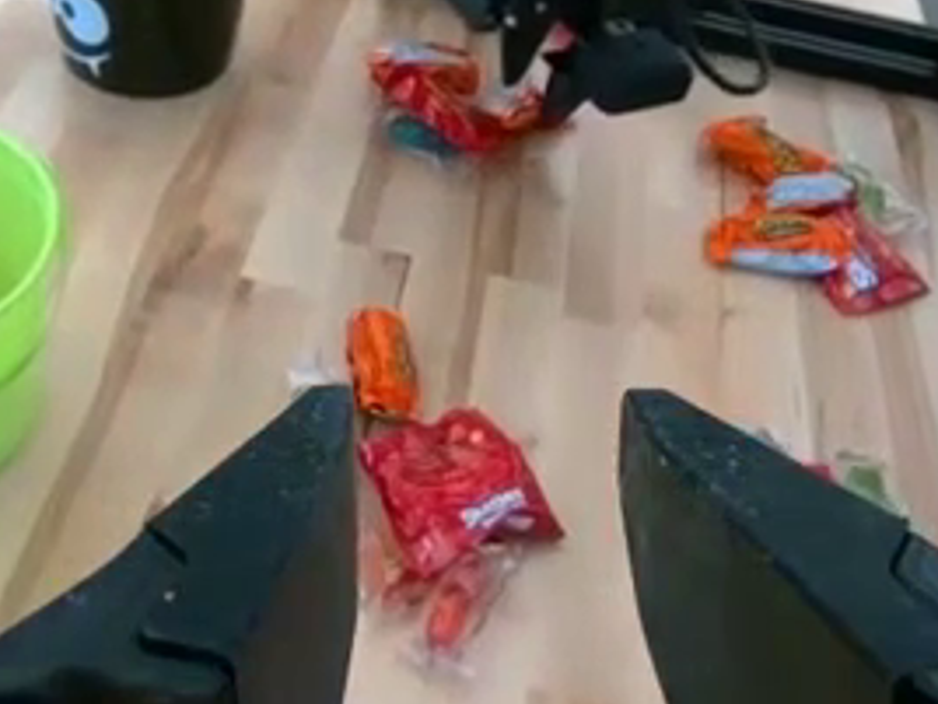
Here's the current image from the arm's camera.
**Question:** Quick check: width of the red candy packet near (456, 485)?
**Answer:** 6.8 centimetres

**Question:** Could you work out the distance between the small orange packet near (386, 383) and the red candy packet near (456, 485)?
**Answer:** 6.5 centimetres

